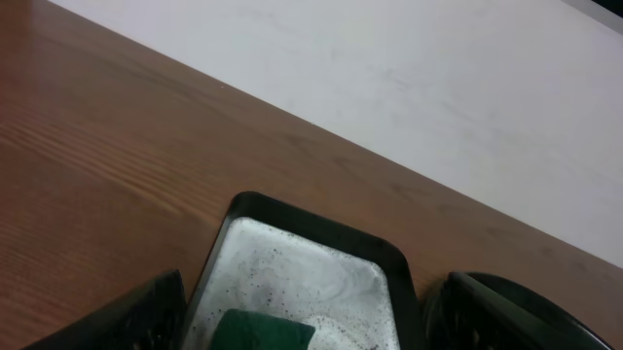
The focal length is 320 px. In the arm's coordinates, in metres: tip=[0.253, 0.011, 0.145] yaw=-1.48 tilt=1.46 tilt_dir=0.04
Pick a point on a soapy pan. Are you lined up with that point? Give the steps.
Soapy pan: at (311, 286)
Spot straight below the gripper: below the image
Gap right in the image ≈ 0.065 m
Gap up in the image ≈ 0.124 m
Image right, in the arm's axes = (cos(yaw), sin(yaw)) = (cos(-1.48), sin(-1.48)) = (0.091, -0.996)
Image up, in the arm's axes = (-sin(yaw), cos(yaw)) = (0.996, 0.091)
Move = gap right * image right + gap up * image up = 0.065 * (0.091, -0.996) + 0.124 * (0.996, 0.091) = (0.129, -0.053) m
Target = tip + move = (0.253, 0.011) + (0.129, -0.053) = (0.382, -0.042) m
Distance to move = sqrt(0.129^2 + (-0.053)^2) = 0.139 m
Lined up (within 0.02 m)? 0.139 >= 0.02, so no
